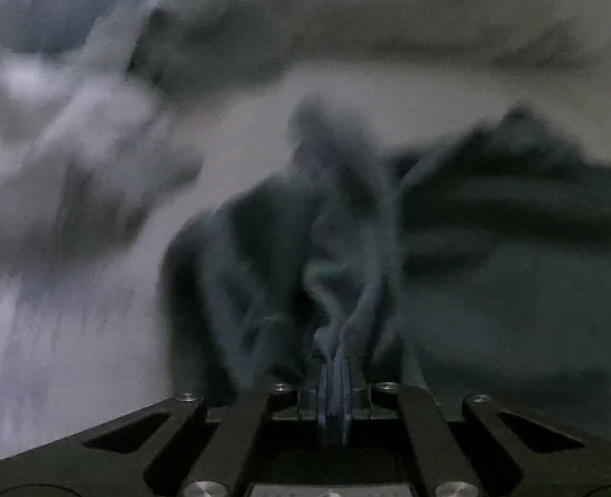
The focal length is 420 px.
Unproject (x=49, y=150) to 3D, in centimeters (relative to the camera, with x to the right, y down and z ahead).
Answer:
(-21.2, -8.3, 29.9)

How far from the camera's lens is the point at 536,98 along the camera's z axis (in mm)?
541

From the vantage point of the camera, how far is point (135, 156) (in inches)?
12.76

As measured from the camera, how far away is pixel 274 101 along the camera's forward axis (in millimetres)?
471

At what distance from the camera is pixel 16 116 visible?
340 mm

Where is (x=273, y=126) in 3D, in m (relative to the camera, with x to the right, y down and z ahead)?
(-0.034, -0.126, 0.427)

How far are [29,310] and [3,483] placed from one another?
241mm

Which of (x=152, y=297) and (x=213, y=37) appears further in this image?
(x=213, y=37)

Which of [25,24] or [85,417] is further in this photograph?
[25,24]

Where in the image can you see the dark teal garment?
[546, 243]

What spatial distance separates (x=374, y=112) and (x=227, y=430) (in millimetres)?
433

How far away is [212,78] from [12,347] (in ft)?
1.361

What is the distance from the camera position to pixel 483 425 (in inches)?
3.04

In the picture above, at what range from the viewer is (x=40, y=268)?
27.7 cm

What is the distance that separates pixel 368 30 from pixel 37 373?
61.8cm

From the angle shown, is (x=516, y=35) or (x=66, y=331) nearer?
(x=66, y=331)

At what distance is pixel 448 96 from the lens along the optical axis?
0.502 meters

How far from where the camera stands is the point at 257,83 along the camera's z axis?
511mm
